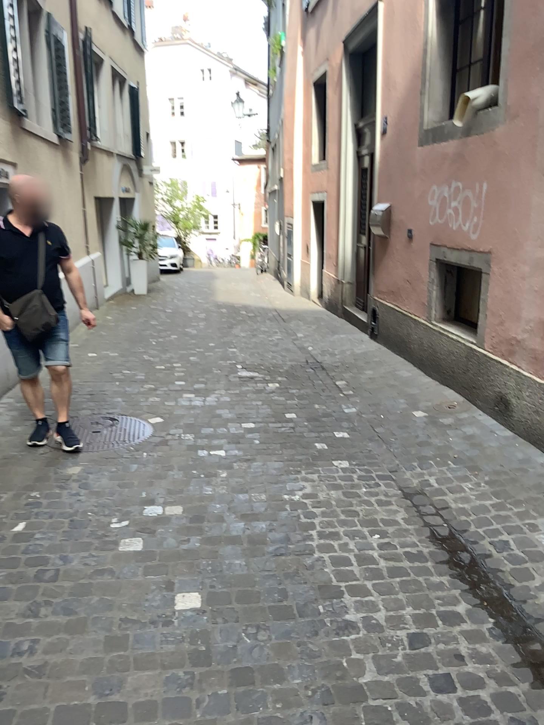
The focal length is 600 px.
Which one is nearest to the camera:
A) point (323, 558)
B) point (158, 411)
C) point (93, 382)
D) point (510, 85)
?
point (323, 558)

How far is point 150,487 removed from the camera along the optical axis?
310 cm

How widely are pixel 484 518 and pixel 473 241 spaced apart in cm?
211

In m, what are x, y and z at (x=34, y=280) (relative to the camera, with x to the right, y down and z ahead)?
(-1.36, -0.43, 3.47)

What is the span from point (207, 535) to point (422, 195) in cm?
351

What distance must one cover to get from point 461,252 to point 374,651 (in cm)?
318

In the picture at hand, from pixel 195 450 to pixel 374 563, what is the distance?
4.76 ft

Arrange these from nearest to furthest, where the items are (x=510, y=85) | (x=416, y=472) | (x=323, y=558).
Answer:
(x=323, y=558) < (x=416, y=472) < (x=510, y=85)

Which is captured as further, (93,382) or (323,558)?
(93,382)

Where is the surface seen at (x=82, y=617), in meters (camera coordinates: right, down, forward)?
(-0.66, 0.92, 2.12)

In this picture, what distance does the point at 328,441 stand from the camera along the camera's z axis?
12.4 ft

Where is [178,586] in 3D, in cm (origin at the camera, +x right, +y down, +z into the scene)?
(-35, 88, 230)

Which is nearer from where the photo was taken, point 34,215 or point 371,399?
point 34,215

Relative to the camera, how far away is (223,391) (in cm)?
475

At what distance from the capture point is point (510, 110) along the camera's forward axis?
365cm

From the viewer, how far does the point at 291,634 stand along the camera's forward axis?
2.06 m

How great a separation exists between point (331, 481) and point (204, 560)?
987 mm

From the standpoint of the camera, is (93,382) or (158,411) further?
(93,382)

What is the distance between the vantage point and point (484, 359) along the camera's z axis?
4125mm

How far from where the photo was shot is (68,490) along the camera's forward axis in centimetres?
304

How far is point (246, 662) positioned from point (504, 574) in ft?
3.65

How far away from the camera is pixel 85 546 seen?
254cm

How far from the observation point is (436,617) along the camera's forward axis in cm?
216
